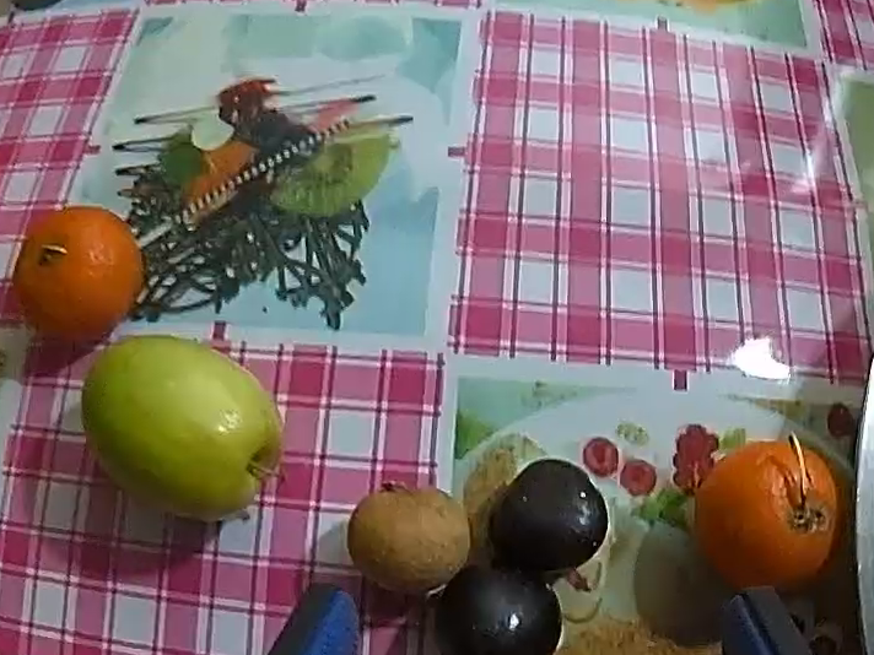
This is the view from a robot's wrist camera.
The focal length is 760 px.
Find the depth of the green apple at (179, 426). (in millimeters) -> Its depth is about 147 millimeters.
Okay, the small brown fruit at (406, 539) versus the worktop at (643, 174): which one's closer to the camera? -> The small brown fruit is nearer.
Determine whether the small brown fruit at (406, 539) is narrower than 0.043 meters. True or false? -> True.
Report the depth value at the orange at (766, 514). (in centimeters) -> 16.0 centimeters, roughly.
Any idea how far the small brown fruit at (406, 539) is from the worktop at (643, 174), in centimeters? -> Roughly 12.8 centimeters.
